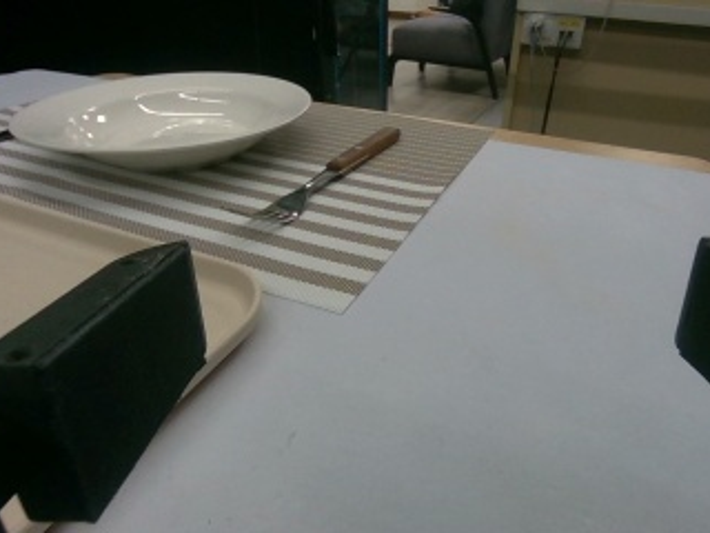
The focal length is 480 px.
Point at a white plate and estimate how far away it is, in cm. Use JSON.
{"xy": [163, 121], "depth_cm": 42.5}
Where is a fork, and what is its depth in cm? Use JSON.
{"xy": [287, 207], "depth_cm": 30.7}
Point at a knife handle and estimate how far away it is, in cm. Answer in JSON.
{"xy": [356, 156], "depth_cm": 36.5}
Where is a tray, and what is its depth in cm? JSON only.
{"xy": [18, 249], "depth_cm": 25.6}
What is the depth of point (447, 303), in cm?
23.4
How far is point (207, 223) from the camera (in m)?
0.29
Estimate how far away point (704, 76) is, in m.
1.31
